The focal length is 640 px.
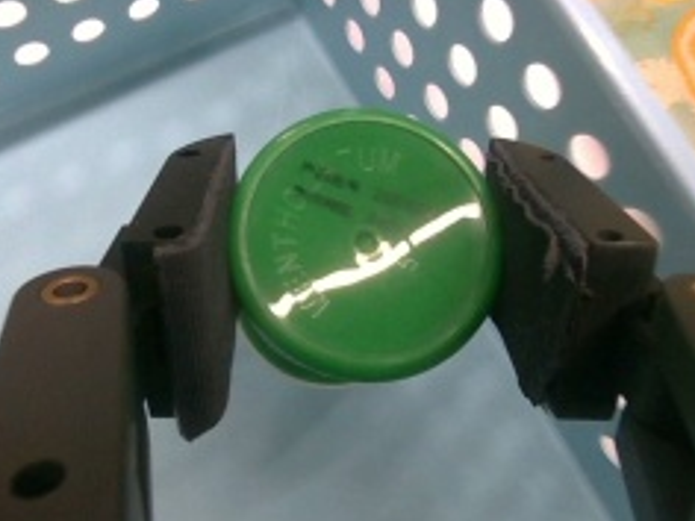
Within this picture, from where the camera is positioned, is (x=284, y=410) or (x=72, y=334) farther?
(x=284, y=410)

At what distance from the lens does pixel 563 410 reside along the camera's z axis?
0.089 meters

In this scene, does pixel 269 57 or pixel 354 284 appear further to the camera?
pixel 269 57

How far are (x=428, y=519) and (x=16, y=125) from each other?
0.149 meters

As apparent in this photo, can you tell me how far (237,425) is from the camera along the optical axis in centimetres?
15.9

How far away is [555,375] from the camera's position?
0.086m

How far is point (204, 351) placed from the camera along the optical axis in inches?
3.27

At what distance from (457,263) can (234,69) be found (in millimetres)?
115

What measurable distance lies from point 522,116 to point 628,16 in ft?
0.333

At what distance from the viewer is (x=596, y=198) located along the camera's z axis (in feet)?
0.294

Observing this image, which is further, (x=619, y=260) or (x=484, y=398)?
(x=484, y=398)

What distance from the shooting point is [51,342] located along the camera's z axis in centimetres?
6.7

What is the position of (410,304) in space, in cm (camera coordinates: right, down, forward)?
(0.9, 0.6, 8.8)

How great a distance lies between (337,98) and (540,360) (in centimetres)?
11.5

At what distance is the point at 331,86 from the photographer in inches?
7.20

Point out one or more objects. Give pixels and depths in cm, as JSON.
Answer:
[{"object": "green cap", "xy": [363, 263], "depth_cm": 8.9}]

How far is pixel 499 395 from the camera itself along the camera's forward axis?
171 millimetres

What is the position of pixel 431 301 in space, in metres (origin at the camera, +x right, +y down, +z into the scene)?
(0.011, 0.006, 0.089)
